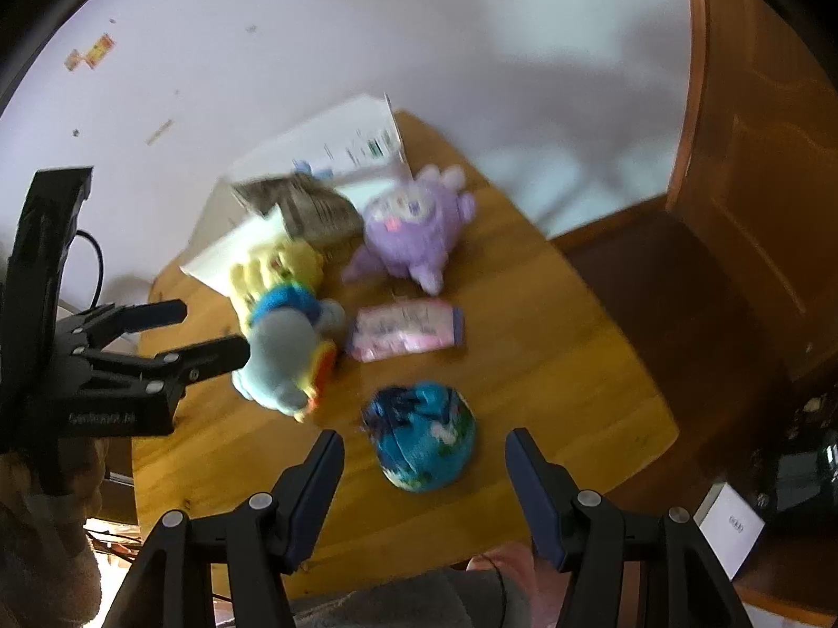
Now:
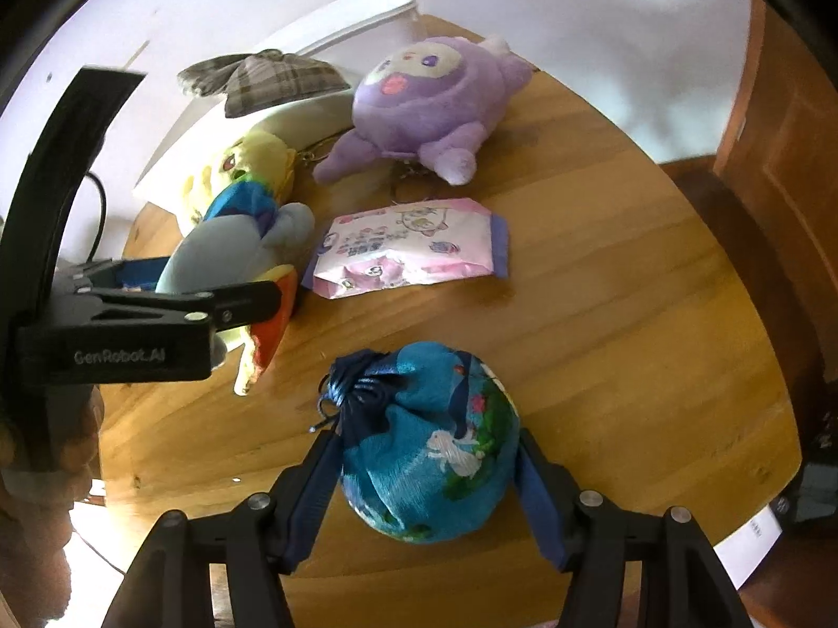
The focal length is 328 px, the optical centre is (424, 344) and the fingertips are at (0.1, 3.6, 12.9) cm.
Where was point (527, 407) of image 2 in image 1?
[478, 413]
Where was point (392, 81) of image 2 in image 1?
[391, 222]
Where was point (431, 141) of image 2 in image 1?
[416, 264]
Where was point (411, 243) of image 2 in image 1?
[410, 328]
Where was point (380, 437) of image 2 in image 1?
[404, 427]
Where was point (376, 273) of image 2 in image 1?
[391, 346]
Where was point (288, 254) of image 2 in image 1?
[330, 332]
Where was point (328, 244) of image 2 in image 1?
[359, 327]
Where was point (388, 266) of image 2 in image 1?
[397, 341]
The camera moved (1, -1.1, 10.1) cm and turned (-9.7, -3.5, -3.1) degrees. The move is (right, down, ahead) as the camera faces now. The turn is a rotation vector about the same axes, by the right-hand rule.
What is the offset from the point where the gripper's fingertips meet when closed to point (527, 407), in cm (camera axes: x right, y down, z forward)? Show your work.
Match in image 1: (478, 413)
Lens distortion: small
Without the rotation = (478, 413) rotated by (9.7, 3.5, 3.1) degrees = (495, 360)
Parallax in y = 360 - 407 = -47 px
Pixels from centre = 360 - 344 = 16 px
Depth = (focal length * move down - pixels from centre * move ahead) / parallax = (328 * (-1.1) - 16 * 10.1) / (-47) = (-360.8 - 161.6) / (-47) = -522.4 / (-47) = 11.1 cm
Right of the camera ~ 3.7 cm
Down from the camera ~ 2.2 cm
From the fingertips = (right, down, depth) - fingertips = (3.7, 2.2, 11.1) - (0.1, 3.6, 12.9) = (3.6, -1.4, -1.8) cm
Between the fingers? no
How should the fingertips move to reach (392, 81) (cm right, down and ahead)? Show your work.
Match in image 1: (391, 222)
Lens distortion: too large to triangulate
Depth ~ 11.6 cm
Right of the camera ~ -1.5 cm
Down from the camera ~ -12.3 cm
From the fingertips = (right, down, depth) - fingertips = (-1.5, -12.3, 11.6) - (0.1, 3.6, 12.9) = (-1.6, -15.9, -1.3) cm
Between the fingers? no
